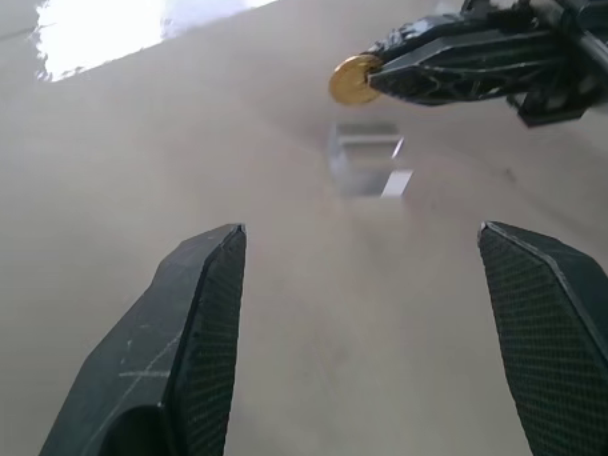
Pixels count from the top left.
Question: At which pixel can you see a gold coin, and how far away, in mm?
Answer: (352,82), 220 millimeters

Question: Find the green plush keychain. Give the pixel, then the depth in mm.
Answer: I can't see the green plush keychain here.

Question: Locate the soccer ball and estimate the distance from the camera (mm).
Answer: I don't see any soccer ball in this image.

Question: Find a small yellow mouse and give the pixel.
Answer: I don't see the small yellow mouse anywhere in the frame.

